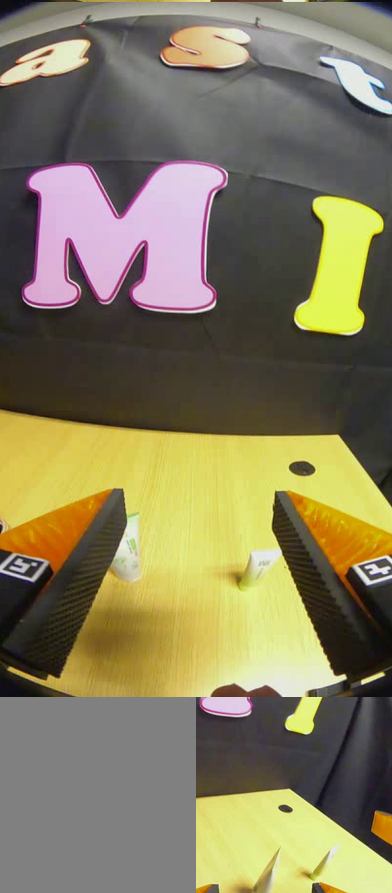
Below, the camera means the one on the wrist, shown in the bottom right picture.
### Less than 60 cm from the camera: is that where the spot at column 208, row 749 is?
Yes

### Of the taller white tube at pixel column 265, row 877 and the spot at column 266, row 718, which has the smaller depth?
taller white tube at pixel column 265, row 877

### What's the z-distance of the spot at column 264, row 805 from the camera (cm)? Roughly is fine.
70

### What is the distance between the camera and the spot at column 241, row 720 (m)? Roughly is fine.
0.49

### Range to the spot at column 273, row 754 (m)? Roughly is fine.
0.64

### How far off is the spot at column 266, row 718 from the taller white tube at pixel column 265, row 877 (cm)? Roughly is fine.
47

